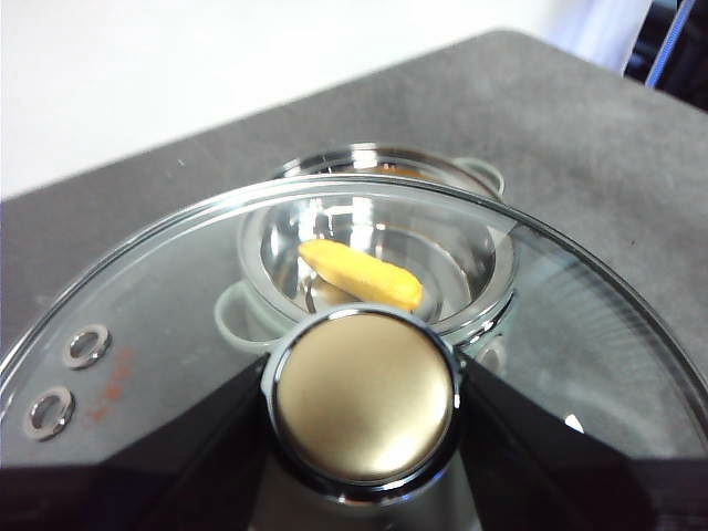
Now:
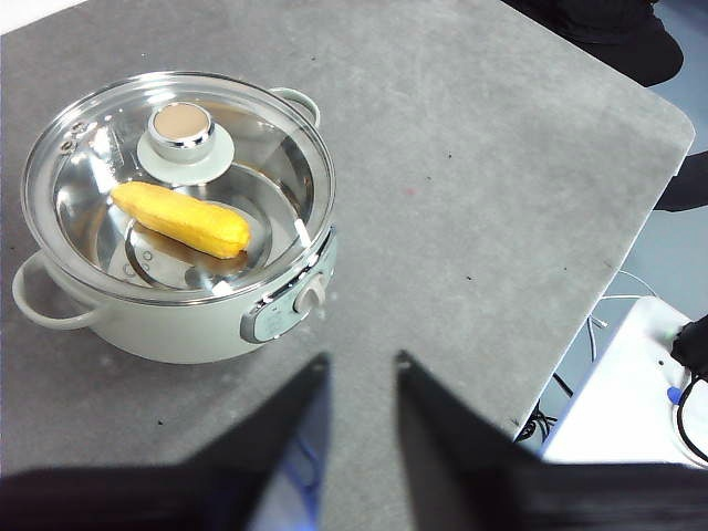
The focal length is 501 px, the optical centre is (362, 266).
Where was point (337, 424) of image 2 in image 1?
hidden
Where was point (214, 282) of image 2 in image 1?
hidden
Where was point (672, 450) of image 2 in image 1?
out of view
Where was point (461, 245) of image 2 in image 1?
hidden
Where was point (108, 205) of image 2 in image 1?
[297, 255]
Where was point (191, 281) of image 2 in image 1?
hidden
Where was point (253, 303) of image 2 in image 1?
hidden
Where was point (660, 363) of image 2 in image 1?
out of view
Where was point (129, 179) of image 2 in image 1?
[319, 234]
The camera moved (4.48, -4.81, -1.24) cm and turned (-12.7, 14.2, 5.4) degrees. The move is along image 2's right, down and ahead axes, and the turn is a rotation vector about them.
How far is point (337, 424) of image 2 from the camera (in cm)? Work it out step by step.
Same point in image 1: hidden, so can't triangulate
Depth by eye ≈ 46.4 cm
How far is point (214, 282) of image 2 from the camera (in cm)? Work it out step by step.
Same point in image 1: hidden, so can't triangulate
Depth by eye ≈ 48.3 cm
